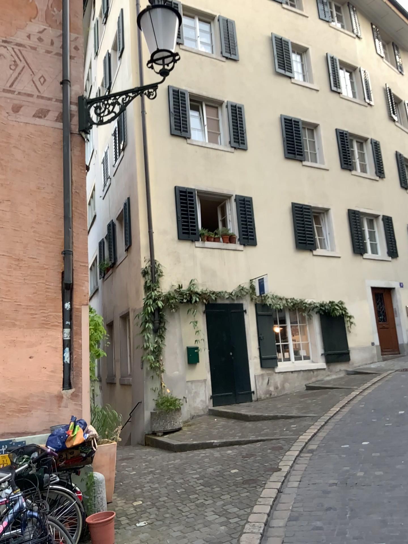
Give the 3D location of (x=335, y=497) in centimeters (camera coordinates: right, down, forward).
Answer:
(124, 214, 431)

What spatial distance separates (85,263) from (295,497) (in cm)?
309

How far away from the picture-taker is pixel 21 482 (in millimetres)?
3305

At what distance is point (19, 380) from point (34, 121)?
264 cm

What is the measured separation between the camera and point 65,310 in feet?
14.8

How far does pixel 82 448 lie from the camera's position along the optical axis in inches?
155

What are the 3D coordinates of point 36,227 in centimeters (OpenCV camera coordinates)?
(-166, -42, 449)

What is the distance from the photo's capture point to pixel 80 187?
15.8ft

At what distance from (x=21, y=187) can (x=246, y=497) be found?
3.79 m

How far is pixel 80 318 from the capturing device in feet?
14.7

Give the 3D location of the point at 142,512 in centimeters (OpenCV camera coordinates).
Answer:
(-61, 237, 447)

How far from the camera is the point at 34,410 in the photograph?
13.7 feet

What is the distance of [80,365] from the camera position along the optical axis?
4.42 metres

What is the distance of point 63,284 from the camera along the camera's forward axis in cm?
455

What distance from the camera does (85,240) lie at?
471 cm
